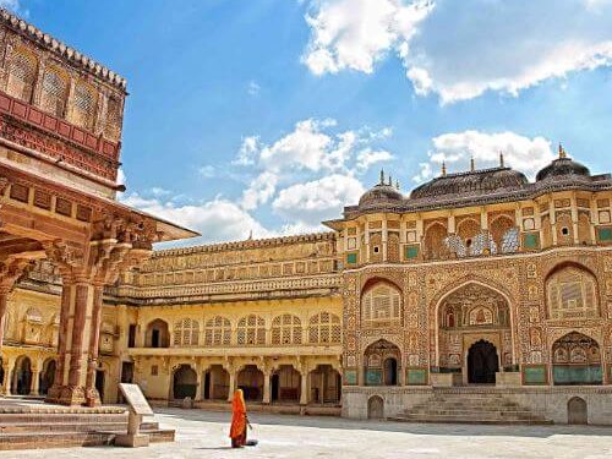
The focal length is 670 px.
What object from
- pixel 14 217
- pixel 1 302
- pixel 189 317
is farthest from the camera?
pixel 189 317

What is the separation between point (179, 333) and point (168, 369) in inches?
78.3

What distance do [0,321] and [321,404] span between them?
1938 cm

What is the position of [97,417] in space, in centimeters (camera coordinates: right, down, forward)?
(-385, 347, 1237)

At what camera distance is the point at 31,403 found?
41.1ft

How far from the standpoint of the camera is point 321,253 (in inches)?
1364

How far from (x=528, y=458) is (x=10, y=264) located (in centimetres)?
1173

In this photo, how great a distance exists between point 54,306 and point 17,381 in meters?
4.08

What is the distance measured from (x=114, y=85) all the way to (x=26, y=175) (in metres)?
4.52

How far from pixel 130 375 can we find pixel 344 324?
13967mm

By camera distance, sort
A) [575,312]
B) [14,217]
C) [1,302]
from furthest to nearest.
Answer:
[575,312], [1,302], [14,217]

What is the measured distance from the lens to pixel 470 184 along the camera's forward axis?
30469mm

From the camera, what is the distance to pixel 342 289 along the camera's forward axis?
31.3 m

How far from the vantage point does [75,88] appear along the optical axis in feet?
47.6

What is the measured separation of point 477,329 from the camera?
29.2 metres

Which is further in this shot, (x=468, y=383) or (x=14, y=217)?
(x=468, y=383)

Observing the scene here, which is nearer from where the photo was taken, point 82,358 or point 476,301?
point 82,358

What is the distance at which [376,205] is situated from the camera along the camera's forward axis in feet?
100

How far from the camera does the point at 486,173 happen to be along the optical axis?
30.9 m

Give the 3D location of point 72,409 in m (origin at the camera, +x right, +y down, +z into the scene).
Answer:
(-4.26, 3.29, 12.27)

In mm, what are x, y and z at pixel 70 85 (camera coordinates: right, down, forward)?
(-5063, -3103, 14411)

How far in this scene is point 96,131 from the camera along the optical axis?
1484 centimetres
